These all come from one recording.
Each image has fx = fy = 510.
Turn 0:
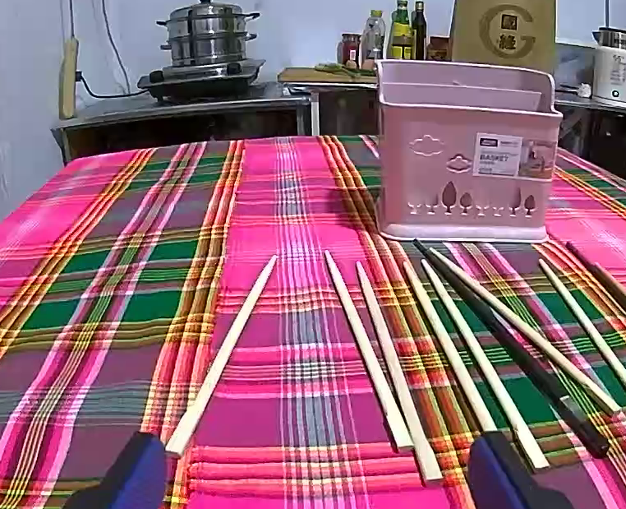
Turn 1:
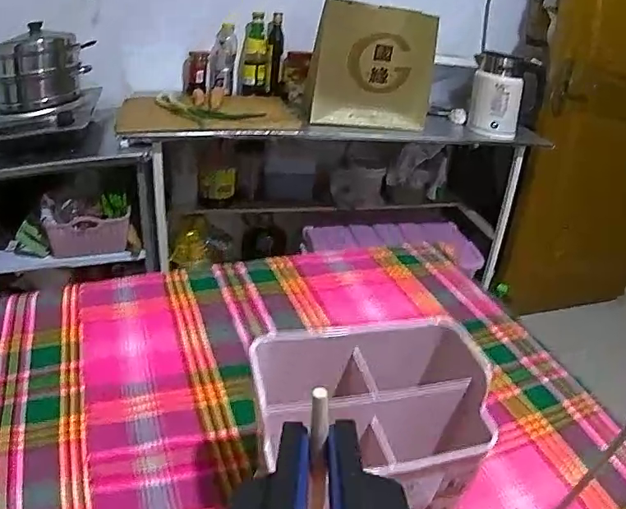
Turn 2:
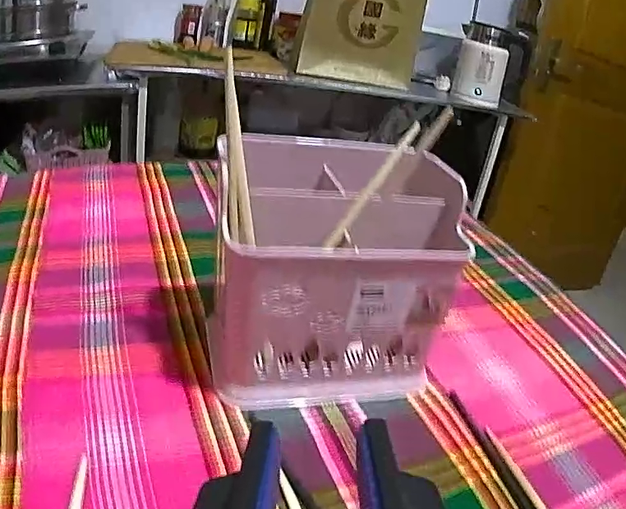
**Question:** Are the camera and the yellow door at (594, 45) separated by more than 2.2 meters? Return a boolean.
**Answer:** false

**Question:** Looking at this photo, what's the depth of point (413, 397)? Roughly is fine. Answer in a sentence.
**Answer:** Its depth is about 0.33 meters.

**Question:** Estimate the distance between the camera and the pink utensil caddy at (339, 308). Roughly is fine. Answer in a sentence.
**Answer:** Its depth is about 0.28 meters.

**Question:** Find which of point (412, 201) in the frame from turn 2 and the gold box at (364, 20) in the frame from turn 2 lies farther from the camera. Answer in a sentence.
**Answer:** That's the gold box at (364, 20) in the frame from turn 2.

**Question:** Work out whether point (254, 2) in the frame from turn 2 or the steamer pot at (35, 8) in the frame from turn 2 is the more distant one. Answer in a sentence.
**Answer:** My answer is point (254, 2) in the frame from turn 2.

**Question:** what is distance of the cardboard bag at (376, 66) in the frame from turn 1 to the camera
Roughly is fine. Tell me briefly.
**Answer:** 1.15 meters or so.

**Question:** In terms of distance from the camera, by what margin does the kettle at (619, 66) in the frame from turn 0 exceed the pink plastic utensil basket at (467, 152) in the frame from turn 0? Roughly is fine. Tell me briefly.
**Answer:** By about 0.84 meters.

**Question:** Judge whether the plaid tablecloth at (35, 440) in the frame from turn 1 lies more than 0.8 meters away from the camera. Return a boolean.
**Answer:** false

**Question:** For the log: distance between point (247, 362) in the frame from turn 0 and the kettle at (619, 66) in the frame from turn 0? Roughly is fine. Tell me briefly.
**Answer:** Somewhere around 1.46 meters.

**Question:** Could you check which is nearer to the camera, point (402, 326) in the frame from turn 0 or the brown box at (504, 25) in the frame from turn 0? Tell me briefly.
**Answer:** Going with point (402, 326) in the frame from turn 0.

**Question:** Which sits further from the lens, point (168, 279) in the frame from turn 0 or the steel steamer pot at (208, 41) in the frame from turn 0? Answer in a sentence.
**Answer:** That would be the steel steamer pot at (208, 41) in the frame from turn 0.

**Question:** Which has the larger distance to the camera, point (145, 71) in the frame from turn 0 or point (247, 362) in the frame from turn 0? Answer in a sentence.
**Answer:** Point (145, 71) in the frame from turn 0 is deeper.

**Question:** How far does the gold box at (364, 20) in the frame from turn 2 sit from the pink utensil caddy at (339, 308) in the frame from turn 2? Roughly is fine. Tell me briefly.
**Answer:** Around 1.06 meters, point to point.

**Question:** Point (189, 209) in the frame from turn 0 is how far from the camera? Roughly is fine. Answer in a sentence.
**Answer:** That's 0.48 meters.

